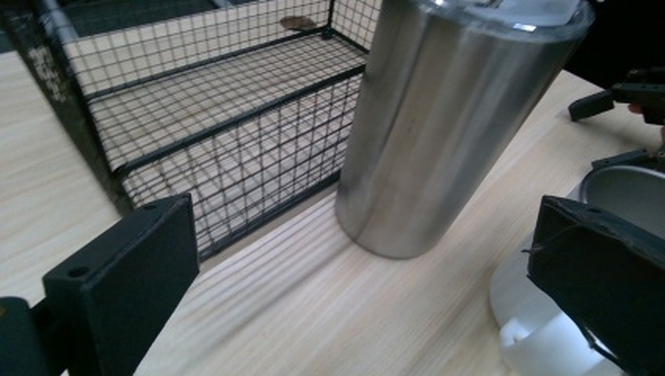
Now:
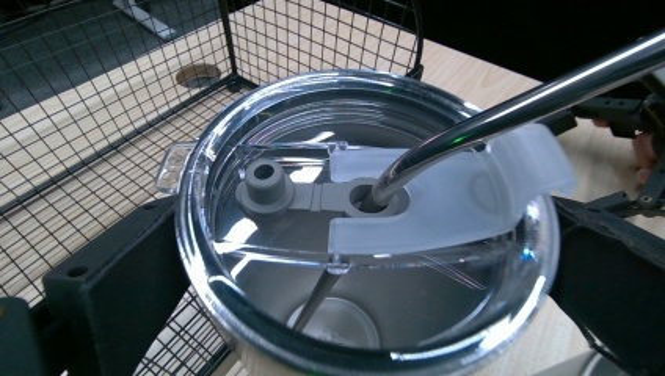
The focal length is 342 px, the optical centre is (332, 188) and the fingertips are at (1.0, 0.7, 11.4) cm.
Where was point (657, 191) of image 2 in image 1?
out of view
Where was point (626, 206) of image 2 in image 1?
[648, 159]
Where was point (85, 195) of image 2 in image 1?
[189, 86]
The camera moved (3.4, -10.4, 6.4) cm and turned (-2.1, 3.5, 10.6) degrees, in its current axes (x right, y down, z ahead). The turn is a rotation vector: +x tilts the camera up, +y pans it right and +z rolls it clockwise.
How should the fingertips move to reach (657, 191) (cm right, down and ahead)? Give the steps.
In image 1: out of view, so can't triangulate
Depth ≈ 23.8 cm
Right of the camera ≈ 22.9 cm
Down from the camera ≈ 0.2 cm
From the fingertips = (right, down, depth) − fingertips = (22.9, 0.2, 23.8) − (1.0, 0.7, 11.4) = (21.9, -0.5, 12.4) cm
Is that point where the fingertips would close? no
